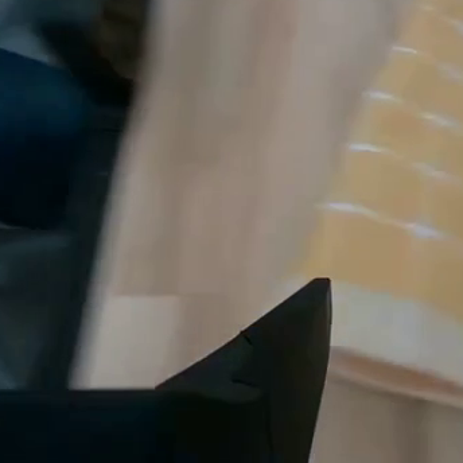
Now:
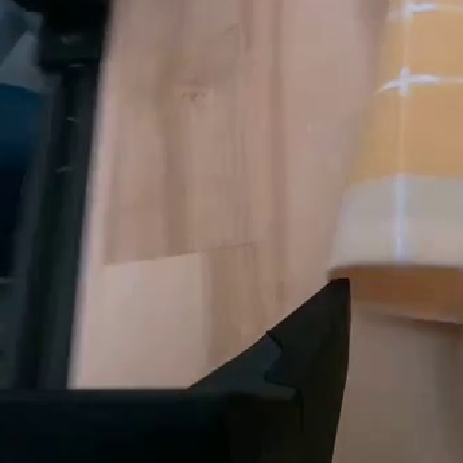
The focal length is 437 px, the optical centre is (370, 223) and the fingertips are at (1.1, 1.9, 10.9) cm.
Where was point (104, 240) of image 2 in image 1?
[120, 274]
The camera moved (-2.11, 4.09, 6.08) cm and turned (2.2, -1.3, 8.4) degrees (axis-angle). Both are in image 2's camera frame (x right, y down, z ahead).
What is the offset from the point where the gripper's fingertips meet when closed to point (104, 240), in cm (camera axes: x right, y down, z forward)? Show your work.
Match in image 1: (120, 274)
Lens distortion: small
Without the rotation = (120, 274) rotated by (-2.2, 1.3, -8.4) degrees = (143, 325)
Parallax in y = 325 - 240 = 85 px
Pixels from centre = 325 - 223 = 102 px
Depth = (focal length × move down - pixels from centre × move ahead) / parallax = (437 × 4.09 - 102 × 6.08) / 85 = (1787.33 - 620.16) / 85 = 1167.17 / 85 = 13.7 cm
Right of the camera = (x - centre x) × depth / focal length = (104 - 370) × 13.7 / 437 = -8.3 cm
Down from the camera = (y - centre y) × depth / focal length = (240 - 223) × 13.7 / 437 = 0.5 cm
From the fingertips = (right, down, depth) - fingertips = (-8.3, 0.5, 13.7) - (1.1, 1.9, 10.9) = (-9.4, -1.4, 2.8) cm
Between the fingers? no
